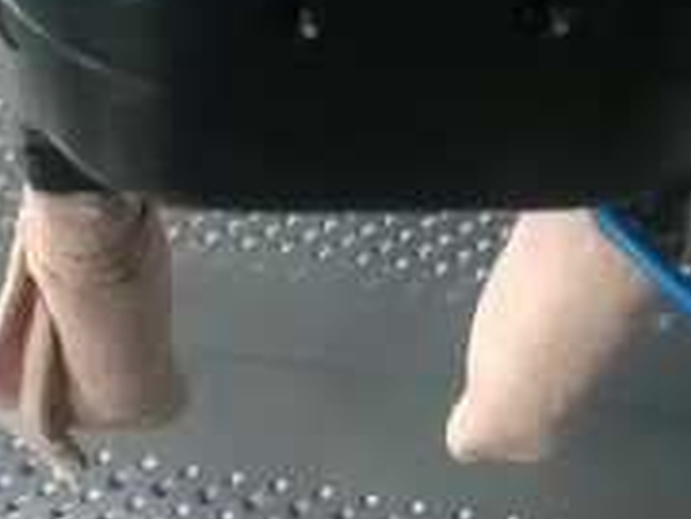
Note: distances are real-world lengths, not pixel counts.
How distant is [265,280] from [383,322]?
64 mm

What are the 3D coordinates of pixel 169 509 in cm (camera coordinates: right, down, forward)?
(-7.6, 10.9, 49.4)

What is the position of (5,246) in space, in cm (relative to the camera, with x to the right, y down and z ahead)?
(-17.6, -0.7, 59.2)

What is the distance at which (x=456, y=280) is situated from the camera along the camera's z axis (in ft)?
1.95

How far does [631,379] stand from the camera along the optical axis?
557 mm

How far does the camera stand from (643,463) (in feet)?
1.72

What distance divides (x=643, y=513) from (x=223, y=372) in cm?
19.8

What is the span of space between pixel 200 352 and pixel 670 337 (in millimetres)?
227

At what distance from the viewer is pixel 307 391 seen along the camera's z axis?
541mm

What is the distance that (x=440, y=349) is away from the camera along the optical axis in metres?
0.56

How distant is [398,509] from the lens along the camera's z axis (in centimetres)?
50.1

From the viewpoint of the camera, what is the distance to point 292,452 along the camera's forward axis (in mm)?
518

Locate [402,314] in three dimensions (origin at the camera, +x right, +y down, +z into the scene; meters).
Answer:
(0.028, 0.027, 0.576)

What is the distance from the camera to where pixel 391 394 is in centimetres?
54.2

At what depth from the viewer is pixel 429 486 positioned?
51.0 cm
